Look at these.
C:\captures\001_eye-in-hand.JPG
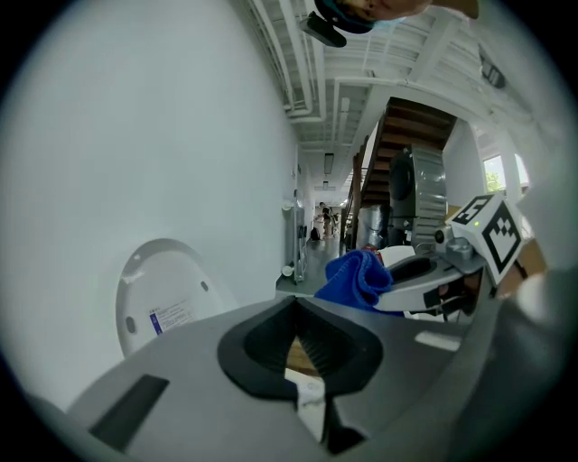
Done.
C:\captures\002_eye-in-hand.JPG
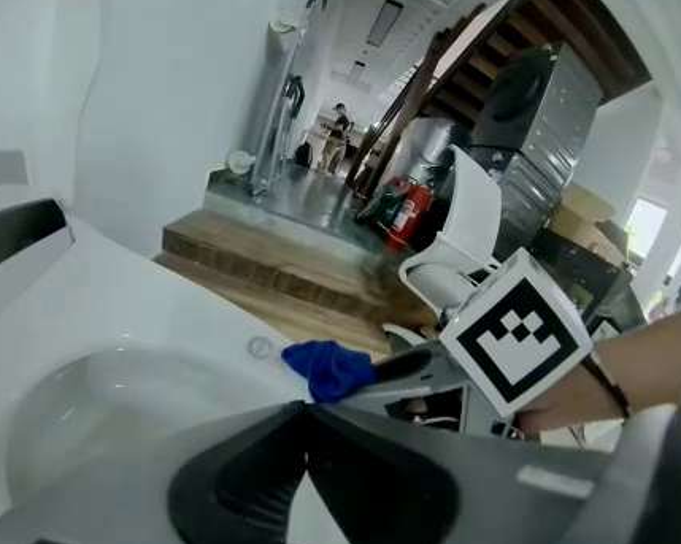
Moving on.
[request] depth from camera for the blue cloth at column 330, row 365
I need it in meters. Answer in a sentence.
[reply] The blue cloth at column 330, row 365 is at a depth of 0.20 meters.
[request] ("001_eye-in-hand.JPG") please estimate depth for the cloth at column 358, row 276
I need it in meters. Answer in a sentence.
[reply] From where the picture was taken, the cloth at column 358, row 276 is about 0.13 meters away.
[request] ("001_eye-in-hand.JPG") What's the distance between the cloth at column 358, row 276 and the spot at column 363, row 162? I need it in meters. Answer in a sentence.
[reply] Taking depth into account, the cloth at column 358, row 276 and the spot at column 363, row 162 are 3.64 meters apart.
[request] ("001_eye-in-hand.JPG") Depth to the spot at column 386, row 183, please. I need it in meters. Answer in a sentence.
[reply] The range from the camera to the spot at column 386, row 183 is 2.48 meters.
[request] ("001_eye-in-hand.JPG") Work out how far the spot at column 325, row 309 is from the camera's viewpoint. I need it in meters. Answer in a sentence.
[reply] In camera coordinates, the spot at column 325, row 309 has a depth of 0.08 meters.
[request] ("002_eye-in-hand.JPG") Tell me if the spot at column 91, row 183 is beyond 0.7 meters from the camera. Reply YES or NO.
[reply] NO
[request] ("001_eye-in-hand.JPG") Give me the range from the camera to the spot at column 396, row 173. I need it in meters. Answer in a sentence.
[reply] The camera is separated from the spot at column 396, row 173 by 1.45 meters.
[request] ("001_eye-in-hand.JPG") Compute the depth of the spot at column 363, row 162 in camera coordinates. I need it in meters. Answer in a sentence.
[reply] The spot at column 363, row 162 appears at a camera distance of 2.88 meters.
